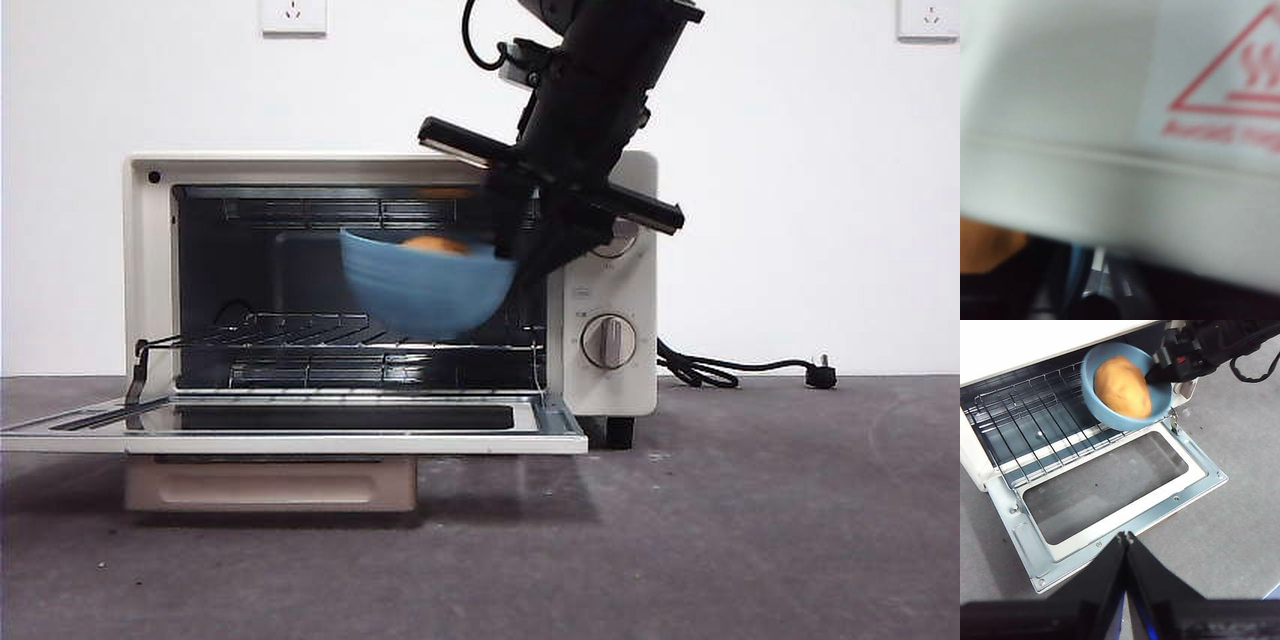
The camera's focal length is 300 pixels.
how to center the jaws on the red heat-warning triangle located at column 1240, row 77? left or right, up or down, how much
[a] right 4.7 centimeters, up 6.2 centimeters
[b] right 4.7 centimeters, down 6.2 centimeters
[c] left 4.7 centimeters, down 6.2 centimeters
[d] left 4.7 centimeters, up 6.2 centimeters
a
